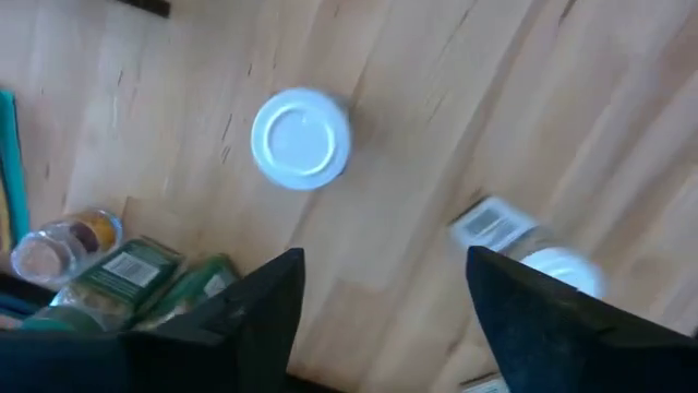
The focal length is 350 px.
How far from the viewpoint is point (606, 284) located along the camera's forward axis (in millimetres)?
299

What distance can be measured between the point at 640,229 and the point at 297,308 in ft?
1.03

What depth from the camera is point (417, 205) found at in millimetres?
277

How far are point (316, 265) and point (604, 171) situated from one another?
0.780 feet

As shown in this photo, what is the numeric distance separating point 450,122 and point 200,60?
0.603ft

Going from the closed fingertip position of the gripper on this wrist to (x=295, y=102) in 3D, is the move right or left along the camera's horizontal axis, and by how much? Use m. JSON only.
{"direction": "left", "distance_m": 0.034}

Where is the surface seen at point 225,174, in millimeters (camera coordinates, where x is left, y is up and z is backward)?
(97, 19, -270)

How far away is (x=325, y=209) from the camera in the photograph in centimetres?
27.8

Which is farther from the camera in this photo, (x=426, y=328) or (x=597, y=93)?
(x=426, y=328)

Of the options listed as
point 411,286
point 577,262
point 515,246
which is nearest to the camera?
point 577,262

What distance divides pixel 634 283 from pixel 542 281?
0.989ft

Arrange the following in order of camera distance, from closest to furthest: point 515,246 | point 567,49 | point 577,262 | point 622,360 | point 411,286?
point 622,360
point 577,262
point 515,246
point 567,49
point 411,286

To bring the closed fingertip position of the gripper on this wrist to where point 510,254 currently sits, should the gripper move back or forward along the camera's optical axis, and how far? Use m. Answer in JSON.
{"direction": "forward", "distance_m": 0.090}

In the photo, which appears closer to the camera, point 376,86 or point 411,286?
point 376,86

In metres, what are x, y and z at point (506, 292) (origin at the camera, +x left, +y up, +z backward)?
(-0.036, -0.022, -0.082)

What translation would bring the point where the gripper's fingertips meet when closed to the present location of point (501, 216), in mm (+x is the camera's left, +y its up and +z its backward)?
(-89, 8, -124)

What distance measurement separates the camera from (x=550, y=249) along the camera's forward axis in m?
0.18

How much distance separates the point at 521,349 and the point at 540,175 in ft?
0.75

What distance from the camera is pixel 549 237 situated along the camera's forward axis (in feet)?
0.66

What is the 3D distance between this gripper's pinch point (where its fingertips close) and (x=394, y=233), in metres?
0.18

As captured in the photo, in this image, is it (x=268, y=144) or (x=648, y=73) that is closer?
(x=268, y=144)

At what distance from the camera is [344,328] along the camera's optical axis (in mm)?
311

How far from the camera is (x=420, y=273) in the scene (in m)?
0.29

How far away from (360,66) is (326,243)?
138 mm

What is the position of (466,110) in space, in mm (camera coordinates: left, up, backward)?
(-83, 64, -256)

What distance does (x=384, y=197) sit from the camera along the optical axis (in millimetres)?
275

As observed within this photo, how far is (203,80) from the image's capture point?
24.9 cm
